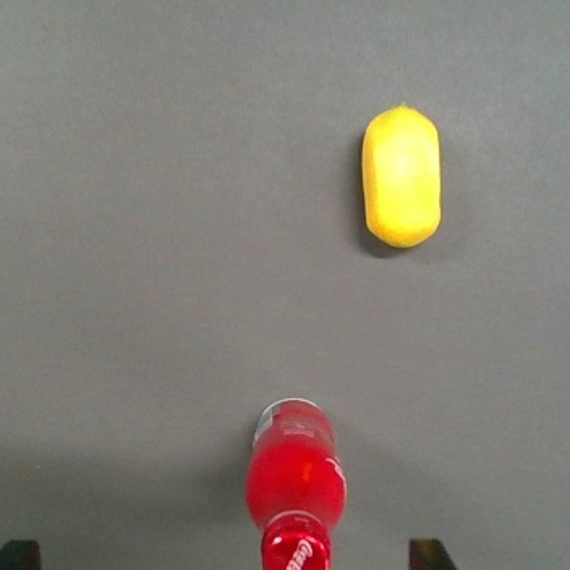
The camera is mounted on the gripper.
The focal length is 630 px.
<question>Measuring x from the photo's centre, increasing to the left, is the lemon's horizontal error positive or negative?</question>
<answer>negative</answer>
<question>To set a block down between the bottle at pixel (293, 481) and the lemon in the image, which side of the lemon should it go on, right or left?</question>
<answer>left</answer>
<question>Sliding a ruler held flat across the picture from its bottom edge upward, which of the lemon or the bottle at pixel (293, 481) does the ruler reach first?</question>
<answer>the bottle</answer>
